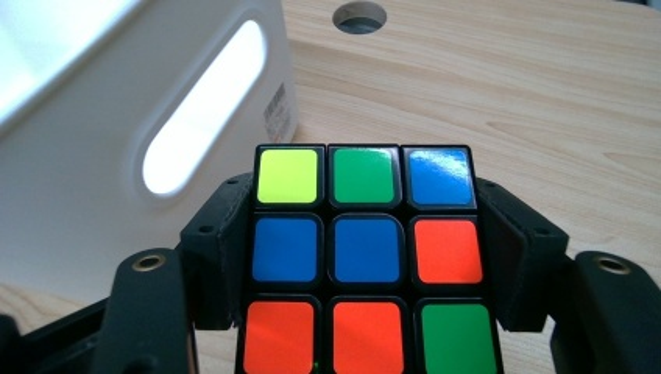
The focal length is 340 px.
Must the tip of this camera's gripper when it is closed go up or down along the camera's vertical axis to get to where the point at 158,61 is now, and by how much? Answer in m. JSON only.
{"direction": "up", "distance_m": 0.042}

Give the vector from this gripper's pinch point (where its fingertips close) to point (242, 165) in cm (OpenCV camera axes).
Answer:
(-5.1, -1.7, 5.3)

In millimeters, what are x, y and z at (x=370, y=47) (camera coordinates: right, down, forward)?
(35, -120, 291)

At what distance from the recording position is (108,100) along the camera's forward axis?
85 millimetres

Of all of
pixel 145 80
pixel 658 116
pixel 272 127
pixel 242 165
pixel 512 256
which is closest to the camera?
pixel 512 256

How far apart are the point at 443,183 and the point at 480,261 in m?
0.022

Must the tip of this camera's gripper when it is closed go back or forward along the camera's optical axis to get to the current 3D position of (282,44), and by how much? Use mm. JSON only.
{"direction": "forward", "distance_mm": 58}

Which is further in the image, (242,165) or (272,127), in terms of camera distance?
(272,127)

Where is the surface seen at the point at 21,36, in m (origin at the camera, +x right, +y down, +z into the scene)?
(-0.248, -0.121, 0.272)

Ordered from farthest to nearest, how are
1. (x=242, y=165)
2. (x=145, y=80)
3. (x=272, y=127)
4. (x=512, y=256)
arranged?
(x=272, y=127) > (x=242, y=165) > (x=145, y=80) > (x=512, y=256)

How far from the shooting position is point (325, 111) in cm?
25.9

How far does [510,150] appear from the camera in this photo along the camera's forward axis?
0.760 ft

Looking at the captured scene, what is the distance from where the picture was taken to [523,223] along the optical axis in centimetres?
7.2

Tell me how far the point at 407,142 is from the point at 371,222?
16.6 centimetres

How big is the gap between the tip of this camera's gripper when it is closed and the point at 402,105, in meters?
0.167

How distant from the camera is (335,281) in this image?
80mm

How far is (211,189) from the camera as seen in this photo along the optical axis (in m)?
0.145

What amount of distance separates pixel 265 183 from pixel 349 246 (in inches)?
1.10

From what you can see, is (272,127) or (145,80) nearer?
(145,80)

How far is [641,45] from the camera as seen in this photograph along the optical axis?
0.273m

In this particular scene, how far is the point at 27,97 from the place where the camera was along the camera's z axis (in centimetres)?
6.9

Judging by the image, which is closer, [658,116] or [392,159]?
[392,159]

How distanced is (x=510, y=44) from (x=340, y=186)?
0.271 metres

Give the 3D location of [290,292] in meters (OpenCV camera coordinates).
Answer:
(-0.009, 0.025, 0.080)

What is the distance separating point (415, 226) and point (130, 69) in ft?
0.276

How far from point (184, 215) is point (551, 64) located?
291mm

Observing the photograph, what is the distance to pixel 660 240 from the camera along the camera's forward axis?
0.643 feet
